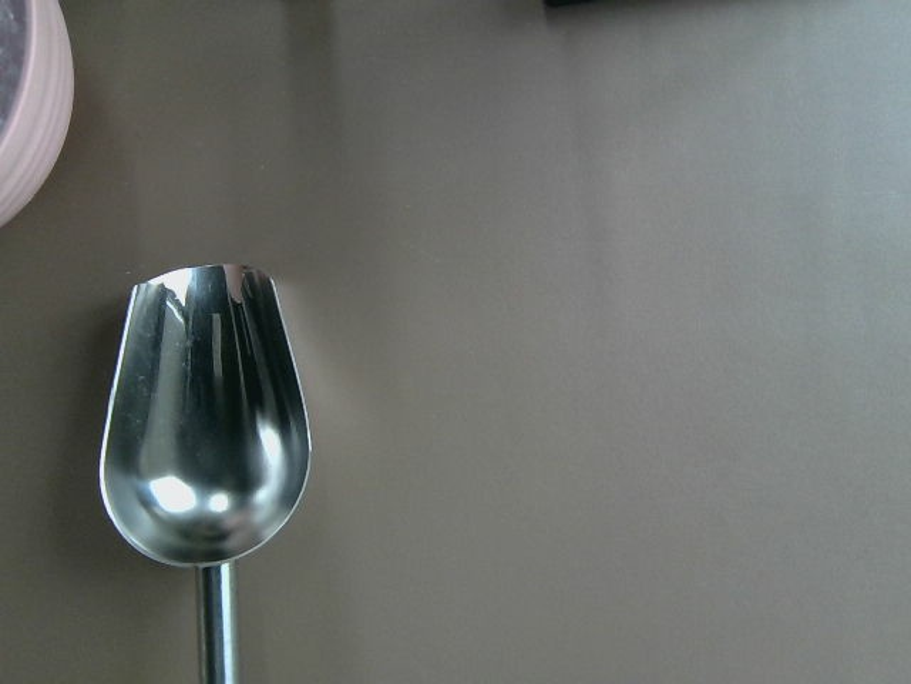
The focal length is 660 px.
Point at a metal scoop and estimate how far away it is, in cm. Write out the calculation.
Pixel: (207, 443)
Edge pixels: (100, 455), (304, 487)
Span in the image = sqrt((304 - 100)^2 + (487 - 455)^2) = 206 px
Physical span: about 9.8 cm
Distance from the camera = focal length * physical span / span in the image = 660 * 9.8 / 206 = 31.4 cm
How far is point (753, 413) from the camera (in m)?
0.37
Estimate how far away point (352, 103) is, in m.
0.36
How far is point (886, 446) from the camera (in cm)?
37.8
